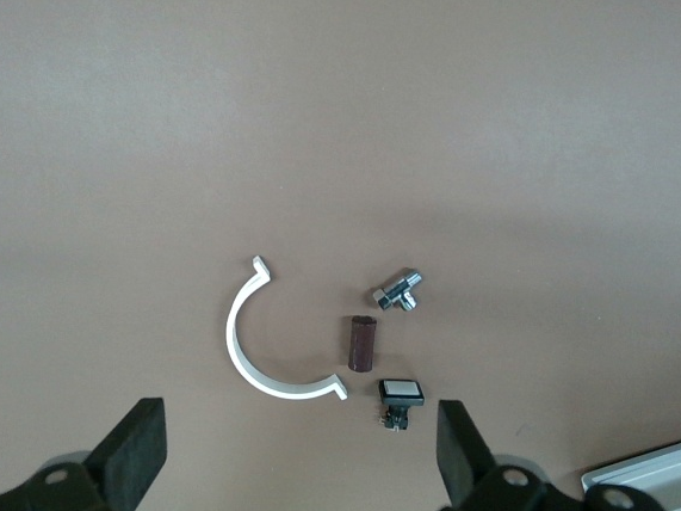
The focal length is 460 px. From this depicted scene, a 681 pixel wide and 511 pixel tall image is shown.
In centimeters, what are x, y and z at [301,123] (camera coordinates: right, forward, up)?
(-4.3, 50.4, 14.4)

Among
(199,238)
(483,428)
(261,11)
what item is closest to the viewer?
(261,11)

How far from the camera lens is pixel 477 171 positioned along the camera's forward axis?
0.533 m

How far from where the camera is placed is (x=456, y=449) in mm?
130

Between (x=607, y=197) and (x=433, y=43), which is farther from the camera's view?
(x=607, y=197)

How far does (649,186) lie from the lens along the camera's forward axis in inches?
21.86

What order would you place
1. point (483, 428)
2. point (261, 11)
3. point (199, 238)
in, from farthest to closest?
point (483, 428)
point (199, 238)
point (261, 11)

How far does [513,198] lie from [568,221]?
7.6cm

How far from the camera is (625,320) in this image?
0.593m

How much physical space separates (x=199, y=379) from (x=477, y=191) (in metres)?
0.400

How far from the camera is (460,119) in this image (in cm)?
51.9

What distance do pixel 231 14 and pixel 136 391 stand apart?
1.459 ft

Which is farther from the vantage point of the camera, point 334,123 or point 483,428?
point 483,428

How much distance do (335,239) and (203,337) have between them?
0.197m

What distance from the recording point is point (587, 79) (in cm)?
52.1

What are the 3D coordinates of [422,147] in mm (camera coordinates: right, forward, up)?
(92, 522, 122)

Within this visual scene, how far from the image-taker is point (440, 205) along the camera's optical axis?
53.8cm

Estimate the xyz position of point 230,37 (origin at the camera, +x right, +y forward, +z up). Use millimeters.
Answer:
(-115, 478, 229)

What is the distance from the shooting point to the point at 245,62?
0.485 m

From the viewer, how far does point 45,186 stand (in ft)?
1.625

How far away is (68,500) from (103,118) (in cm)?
48.0

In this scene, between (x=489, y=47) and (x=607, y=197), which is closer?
(x=489, y=47)

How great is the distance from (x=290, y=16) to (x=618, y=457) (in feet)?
2.305
